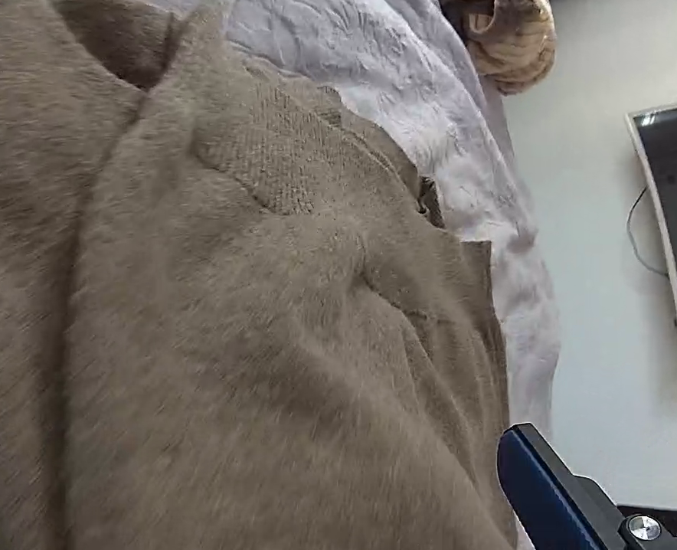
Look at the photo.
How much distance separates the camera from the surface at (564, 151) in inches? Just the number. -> 57.0
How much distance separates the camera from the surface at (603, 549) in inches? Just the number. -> 2.5
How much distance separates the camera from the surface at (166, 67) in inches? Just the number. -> 5.6
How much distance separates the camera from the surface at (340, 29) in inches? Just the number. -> 11.0
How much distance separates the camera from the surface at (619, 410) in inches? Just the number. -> 48.5
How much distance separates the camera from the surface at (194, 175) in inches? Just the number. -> 5.3
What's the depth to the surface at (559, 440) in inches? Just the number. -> 51.8
